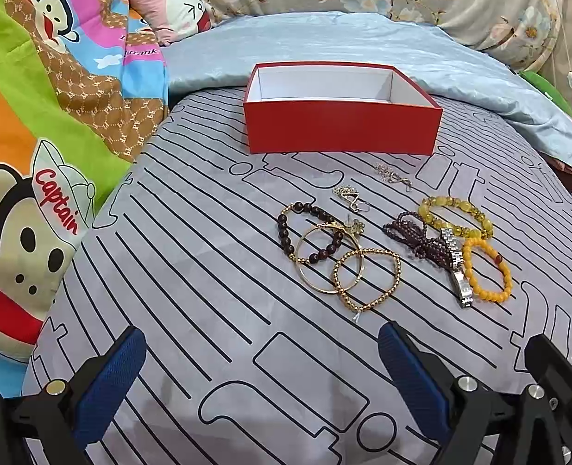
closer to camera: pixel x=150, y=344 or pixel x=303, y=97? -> Pixel x=150, y=344
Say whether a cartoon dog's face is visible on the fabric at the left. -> Yes, it is.
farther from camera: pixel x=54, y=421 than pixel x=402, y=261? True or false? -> False
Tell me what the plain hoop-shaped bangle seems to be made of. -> It seems to be made of gold-coloured metal.
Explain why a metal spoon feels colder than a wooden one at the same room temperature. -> Metal conducts heat away from your hand faster than wood does.
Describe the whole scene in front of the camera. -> A bed is covered with a grey sheet patterned with dark lines, and an open red box with a white inside sits on it. In front of the box are assorted pieces of jewellery, including beaded bracelets, bangles and a wristwatch. Colourful cartoon fabric and a pale blue cloth surround the area, and dark gripper parts show at the bottom edge.
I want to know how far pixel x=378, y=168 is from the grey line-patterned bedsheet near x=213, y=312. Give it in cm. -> Approx. 23 cm
